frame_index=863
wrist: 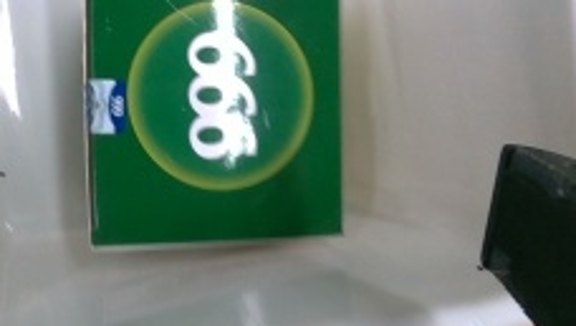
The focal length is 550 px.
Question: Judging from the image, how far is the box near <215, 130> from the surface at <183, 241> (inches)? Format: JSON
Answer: {"value_in": 1.3}

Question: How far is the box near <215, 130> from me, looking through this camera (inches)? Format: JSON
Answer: {"value_in": 6.2}

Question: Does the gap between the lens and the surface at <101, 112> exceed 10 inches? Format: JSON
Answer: {"value": false}

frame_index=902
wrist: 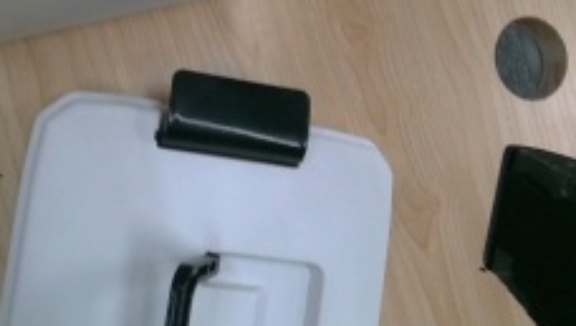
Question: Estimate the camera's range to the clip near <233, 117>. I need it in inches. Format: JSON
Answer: {"value_in": 9.6}

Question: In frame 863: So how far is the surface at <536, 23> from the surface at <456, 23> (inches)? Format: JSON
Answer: {"value_in": 1.6}

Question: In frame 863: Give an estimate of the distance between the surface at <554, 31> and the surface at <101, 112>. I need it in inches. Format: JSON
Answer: {"value_in": 9.0}

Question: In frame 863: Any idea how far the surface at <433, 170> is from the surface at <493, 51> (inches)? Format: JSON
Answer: {"value_in": 2.5}

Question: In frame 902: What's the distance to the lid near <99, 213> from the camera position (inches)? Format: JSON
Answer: {"value_in": 9.2}

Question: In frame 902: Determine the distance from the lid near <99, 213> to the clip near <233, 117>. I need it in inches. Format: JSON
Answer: {"value_in": 2.9}

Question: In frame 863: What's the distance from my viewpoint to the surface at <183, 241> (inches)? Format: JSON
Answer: {"value_in": 6.1}

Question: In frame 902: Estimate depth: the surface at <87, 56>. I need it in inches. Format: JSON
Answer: {"value_in": 10.1}

